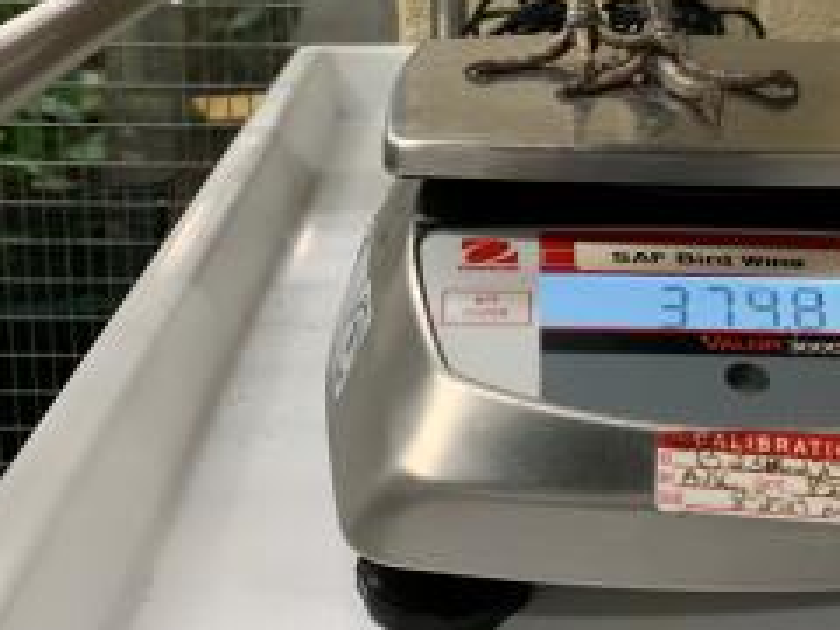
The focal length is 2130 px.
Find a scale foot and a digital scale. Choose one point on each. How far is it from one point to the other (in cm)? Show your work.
Scale foot: at (435, 600), depth ≈ 61.1 cm
Digital scale: at (708, 355), depth ≈ 63.0 cm
Gap across the image ≈ 10.4 cm
Depth gap = 63.0 - 61.1 = 1.9 cm
Total distance = sqrt(gap across the image^2 + depth gap^2) = sqrt(10.4^2 + 1.9^2) = 10.6 cm
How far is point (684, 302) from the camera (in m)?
0.645
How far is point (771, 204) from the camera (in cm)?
70.5
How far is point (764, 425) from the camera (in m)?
0.611
